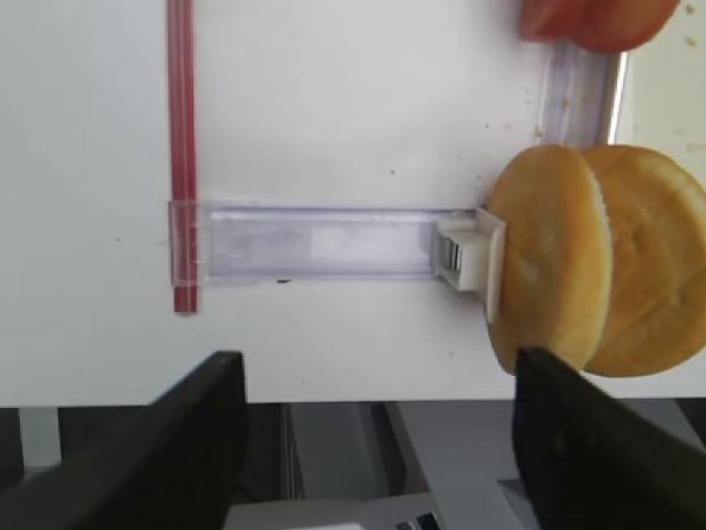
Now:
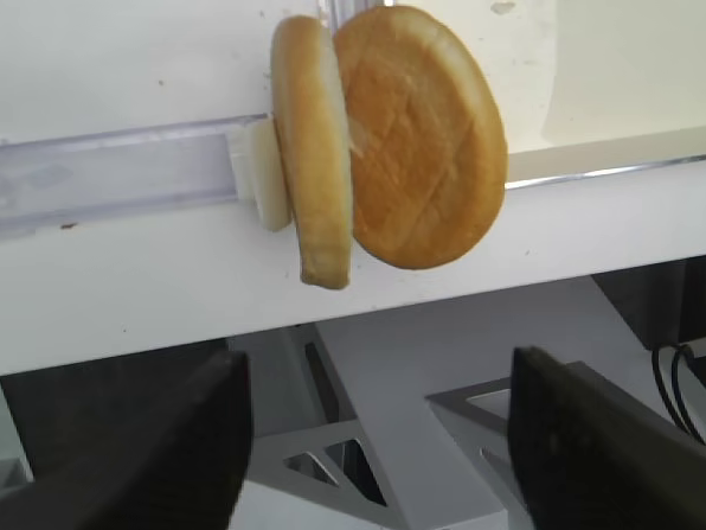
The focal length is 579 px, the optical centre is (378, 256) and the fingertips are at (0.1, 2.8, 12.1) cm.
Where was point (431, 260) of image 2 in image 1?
[627, 371]
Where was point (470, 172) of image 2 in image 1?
[696, 305]
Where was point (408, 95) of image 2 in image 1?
[639, 225]
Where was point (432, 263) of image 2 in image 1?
[626, 374]
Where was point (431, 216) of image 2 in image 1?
[638, 333]
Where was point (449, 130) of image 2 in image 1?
[679, 263]
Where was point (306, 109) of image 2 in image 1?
[584, 235]
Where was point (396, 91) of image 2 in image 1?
[626, 219]
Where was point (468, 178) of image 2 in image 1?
[692, 309]
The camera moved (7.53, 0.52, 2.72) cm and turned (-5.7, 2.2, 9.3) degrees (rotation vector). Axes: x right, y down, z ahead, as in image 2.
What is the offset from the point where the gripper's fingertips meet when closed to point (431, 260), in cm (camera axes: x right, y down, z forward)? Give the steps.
Same point in image 1: (627, 371)
Lens distortion: small
With the camera's turn undone = (627, 371) rotated by (5.7, -2.2, -9.3) degrees = (609, 272)
Disparity in x = 609 − 431 = 178 px
Pixels from centre = 609 − 378 = 231 px
Depth = (focal length × move right − pixels from centre × move ahead) ÷ disparity = (579 × 7.53 − 231 × 2.72) ÷ 178 = (4359.87 − 628.32) ÷ 178 = 3731.55 ÷ 178 = 21.0 cm
Right of the camera = (x − centre x) × depth ÷ focal length = (431 − 378) × 21.0 ÷ 579 = 1.9 cm
Down from the camera = (y − centre y) × depth ÷ focal length = (260 − 256) × 21.0 ÷ 579 = 0.1 cm
From the fingertips = (right, down, depth) − fingertips = (1.9, 0.1, 21.0) − (0.1, 2.8, 12.1) = (1.8, -2.7, 8.9) cm
Between the fingers? no
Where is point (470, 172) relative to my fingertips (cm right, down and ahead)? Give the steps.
Same point in image 1: (696, 305)
Lens distortion: small
With the camera's turn undone = (696, 305) rotated by (5.7, -2.2, -9.3) degrees = (667, 198)
Disparity in x = 667 − 470 = 197 px
Pixels from centre = 667 − 378 = 289 px
Depth = (focal length × move right − pixels from centre × move ahead) ÷ disparity = (579 × 7.53 − 289 × 2.72) ÷ 197 = (4359.87 − 786.08) ÷ 197 = 3573.79 ÷ 197 = 18.1 cm
Right of the camera = (x − centre x) × depth ÷ focal length = (470 − 378) × 18.1 ÷ 579 = 2.9 cm
Down from the camera = (y − centre y) × depth ÷ focal length = (172 − 256) × 18.1 ÷ 579 = -2.6 cm
From the fingertips = (right, down, depth) − fingertips = (2.9, -2.6, 18.1) − (0.1, 2.8, 12.1) = (2.8, -5.4, 6.0) cm
Between the fingers? no
